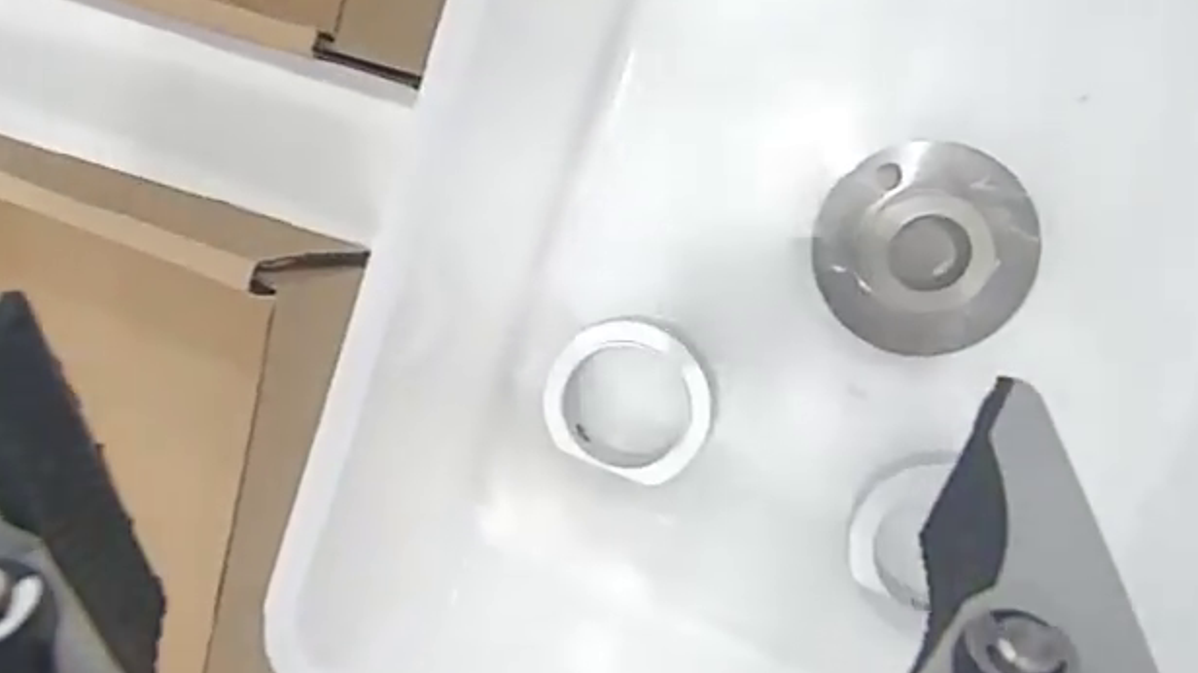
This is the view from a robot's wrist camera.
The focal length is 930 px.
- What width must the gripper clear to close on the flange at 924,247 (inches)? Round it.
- The physical width of the flange at 924,247 comes out to 2 inches.
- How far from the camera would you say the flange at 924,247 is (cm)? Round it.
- The distance between the lens and the flange at 924,247 is 23 centimeters.
